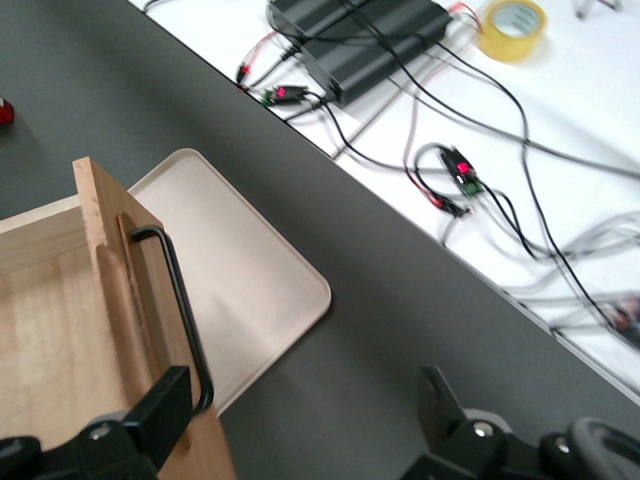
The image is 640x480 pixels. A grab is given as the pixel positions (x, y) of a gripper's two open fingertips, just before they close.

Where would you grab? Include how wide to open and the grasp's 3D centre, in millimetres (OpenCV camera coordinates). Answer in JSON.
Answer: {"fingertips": [[442, 182], [477, 163]], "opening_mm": 67, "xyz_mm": [219, -109, 622]}

